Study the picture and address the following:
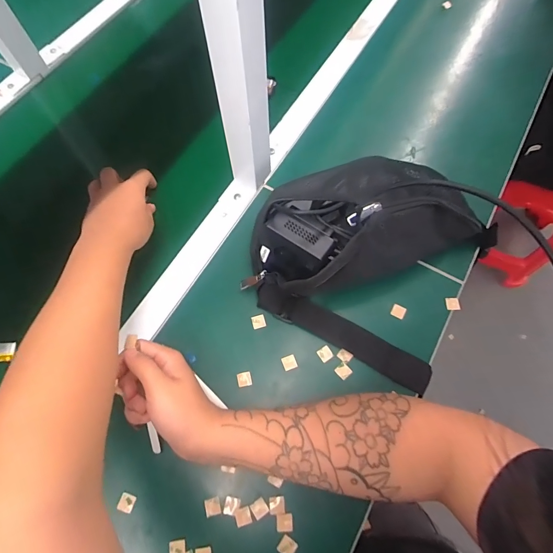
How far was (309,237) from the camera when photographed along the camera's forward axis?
384mm

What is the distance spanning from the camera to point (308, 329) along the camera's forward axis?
43.1 centimetres

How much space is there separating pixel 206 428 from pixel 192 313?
151mm

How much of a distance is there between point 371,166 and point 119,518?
0.48m

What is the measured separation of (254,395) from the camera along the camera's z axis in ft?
1.32

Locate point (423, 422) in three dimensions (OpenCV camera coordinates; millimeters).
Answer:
(133, 132, 321)

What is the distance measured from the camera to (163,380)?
1.095 ft

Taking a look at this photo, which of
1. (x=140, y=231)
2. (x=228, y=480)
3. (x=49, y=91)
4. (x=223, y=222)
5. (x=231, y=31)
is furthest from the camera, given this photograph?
(x=49, y=91)

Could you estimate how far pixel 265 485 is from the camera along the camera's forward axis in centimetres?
36.9

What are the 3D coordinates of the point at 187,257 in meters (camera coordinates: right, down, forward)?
(-0.116, -0.025, 0.465)

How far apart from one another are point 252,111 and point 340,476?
14.59 inches

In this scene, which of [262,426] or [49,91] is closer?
[262,426]

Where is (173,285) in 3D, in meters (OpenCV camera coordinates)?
(-0.131, 0.011, 0.450)

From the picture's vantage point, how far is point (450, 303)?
0.44 m

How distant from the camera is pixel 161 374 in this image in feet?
1.11

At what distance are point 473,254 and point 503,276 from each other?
3.000 ft

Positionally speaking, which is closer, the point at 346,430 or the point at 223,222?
the point at 346,430

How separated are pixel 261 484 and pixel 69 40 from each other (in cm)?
76.7

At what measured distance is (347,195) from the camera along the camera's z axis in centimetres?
43.9

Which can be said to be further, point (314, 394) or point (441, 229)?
point (441, 229)

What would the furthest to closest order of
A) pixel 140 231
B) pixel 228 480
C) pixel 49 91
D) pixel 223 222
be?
pixel 49 91
pixel 223 222
pixel 140 231
pixel 228 480

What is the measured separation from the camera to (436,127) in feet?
3.74

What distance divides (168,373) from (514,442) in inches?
12.50
